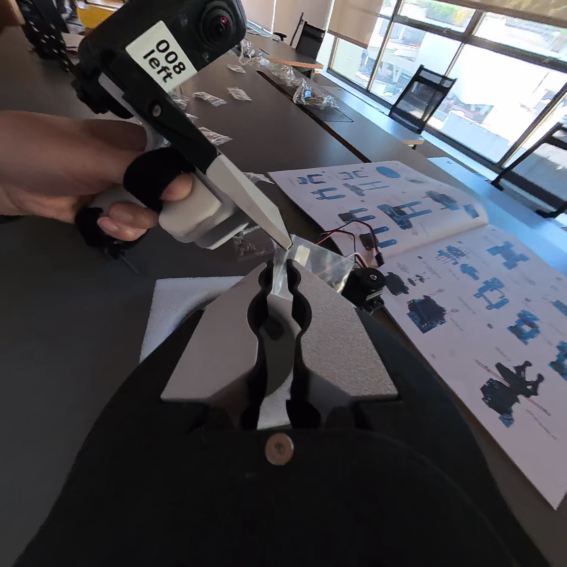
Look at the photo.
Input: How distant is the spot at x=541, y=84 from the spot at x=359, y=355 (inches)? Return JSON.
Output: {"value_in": 150}
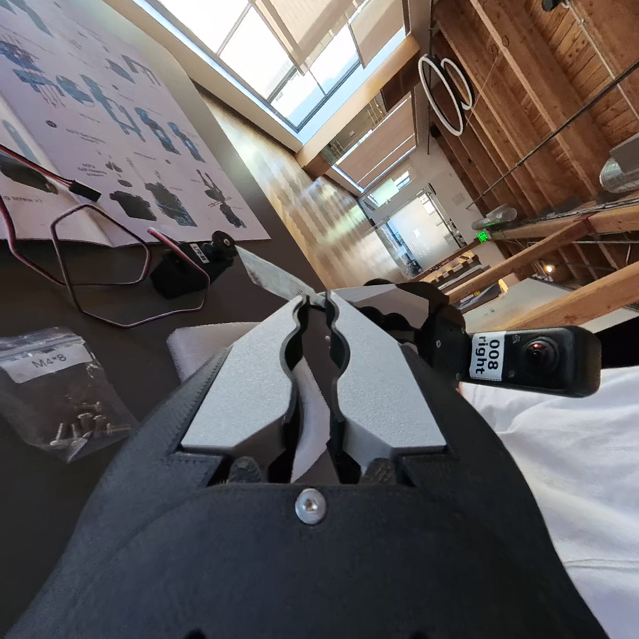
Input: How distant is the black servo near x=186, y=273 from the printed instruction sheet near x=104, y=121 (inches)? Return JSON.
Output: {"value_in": 7}
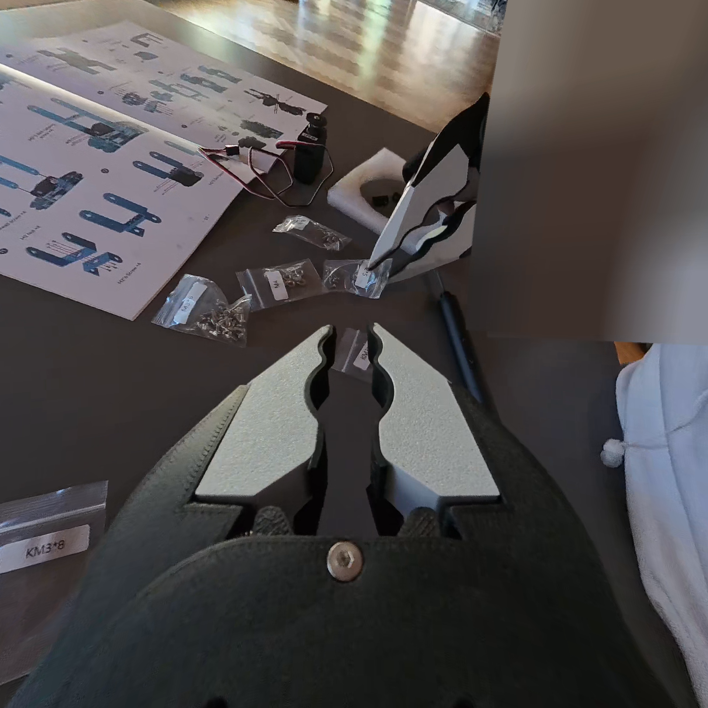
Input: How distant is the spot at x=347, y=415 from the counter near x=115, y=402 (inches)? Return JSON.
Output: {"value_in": 5}
